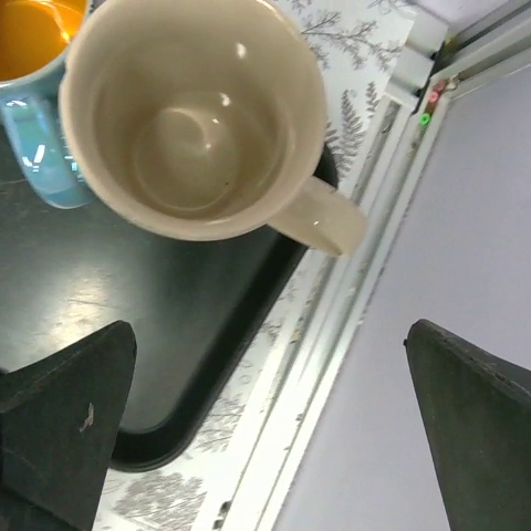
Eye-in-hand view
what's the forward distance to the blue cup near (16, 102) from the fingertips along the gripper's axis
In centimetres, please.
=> Around 9.0 cm.
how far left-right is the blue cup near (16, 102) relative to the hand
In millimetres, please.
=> Left 101 mm.
